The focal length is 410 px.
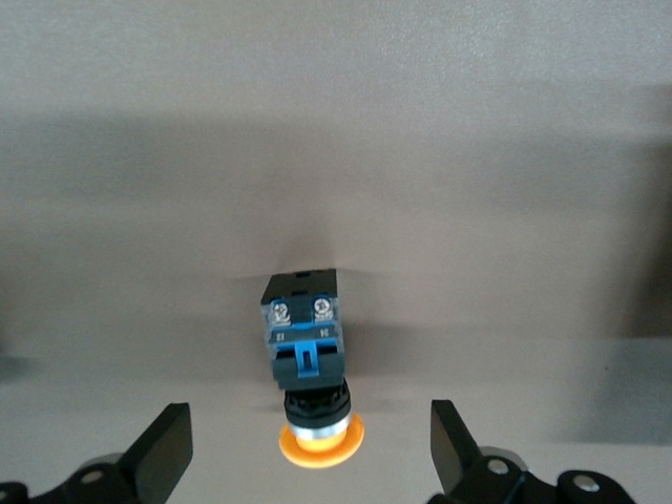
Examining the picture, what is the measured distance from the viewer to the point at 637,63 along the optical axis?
0.154 metres

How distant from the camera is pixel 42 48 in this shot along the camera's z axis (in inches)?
5.70

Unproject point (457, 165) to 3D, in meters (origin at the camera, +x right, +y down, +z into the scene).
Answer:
(0.048, -0.037, 0.166)

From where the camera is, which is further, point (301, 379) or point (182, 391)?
point (182, 391)

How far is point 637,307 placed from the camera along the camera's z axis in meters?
0.196

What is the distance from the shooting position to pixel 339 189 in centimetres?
16.9

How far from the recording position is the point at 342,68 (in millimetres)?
151

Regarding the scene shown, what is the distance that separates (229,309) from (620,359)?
0.653ft

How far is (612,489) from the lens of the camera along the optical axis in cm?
9.3

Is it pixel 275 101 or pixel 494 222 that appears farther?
pixel 494 222

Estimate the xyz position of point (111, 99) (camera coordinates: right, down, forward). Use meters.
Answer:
(-0.086, -0.059, 0.152)

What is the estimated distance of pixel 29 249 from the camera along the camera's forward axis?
0.173 meters

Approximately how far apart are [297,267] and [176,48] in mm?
96

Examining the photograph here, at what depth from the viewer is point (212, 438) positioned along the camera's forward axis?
0.218 metres

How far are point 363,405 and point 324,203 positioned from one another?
11.1 centimetres

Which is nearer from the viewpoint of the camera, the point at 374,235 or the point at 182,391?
the point at 374,235

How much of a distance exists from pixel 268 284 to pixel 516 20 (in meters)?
0.143
